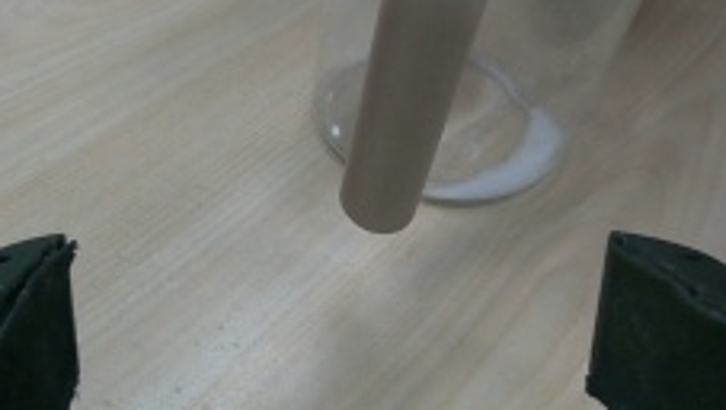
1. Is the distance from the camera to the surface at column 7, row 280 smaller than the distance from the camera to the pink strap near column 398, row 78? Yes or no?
Yes
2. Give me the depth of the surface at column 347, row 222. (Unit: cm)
19.2
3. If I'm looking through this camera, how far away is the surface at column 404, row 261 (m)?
0.186
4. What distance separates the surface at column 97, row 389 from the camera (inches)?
5.8
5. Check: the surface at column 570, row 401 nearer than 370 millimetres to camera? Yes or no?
Yes
